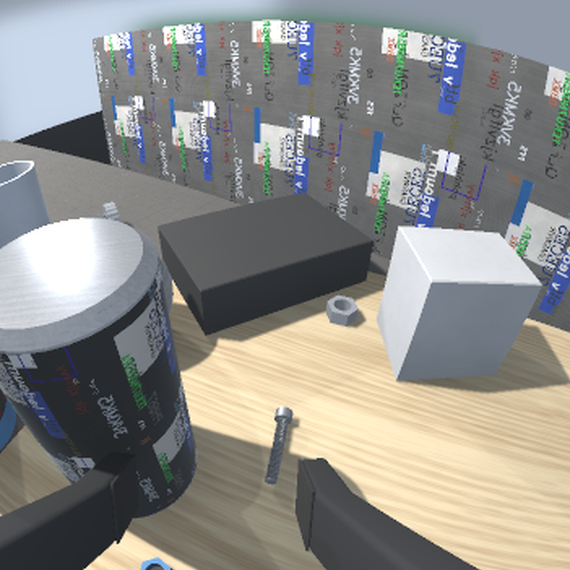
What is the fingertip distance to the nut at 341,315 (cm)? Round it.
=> 17
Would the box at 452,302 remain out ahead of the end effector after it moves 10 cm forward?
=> No
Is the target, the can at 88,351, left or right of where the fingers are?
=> left
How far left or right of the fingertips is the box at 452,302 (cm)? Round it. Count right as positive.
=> 12
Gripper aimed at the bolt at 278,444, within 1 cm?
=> No
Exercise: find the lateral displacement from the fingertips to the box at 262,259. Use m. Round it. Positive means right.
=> 0.02
